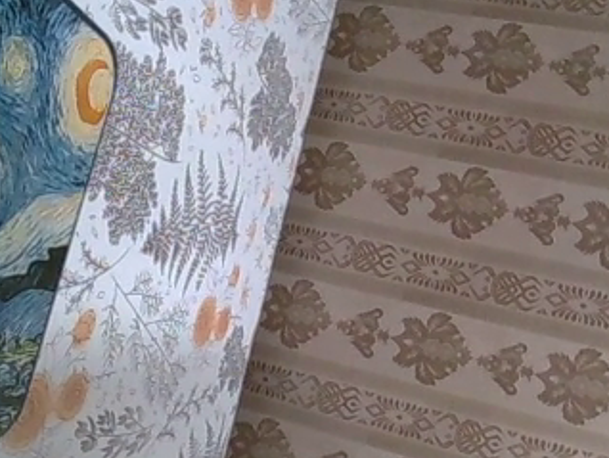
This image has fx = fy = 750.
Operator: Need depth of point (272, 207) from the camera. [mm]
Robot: 665
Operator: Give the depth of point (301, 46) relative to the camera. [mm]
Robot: 649
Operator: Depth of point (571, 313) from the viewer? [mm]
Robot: 681
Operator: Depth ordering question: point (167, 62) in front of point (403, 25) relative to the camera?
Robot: yes
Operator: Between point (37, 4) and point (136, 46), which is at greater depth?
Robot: point (136, 46)
